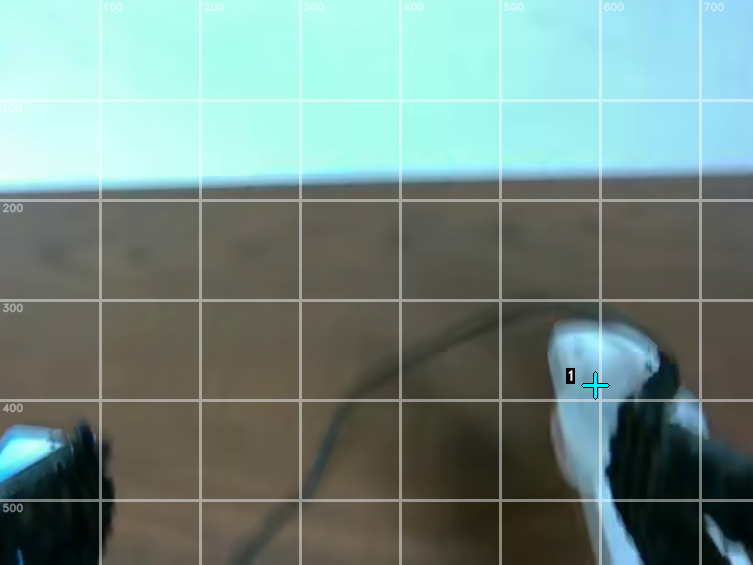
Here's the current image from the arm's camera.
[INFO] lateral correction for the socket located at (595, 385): right
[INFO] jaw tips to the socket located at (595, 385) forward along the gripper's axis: 17.4 centimeters
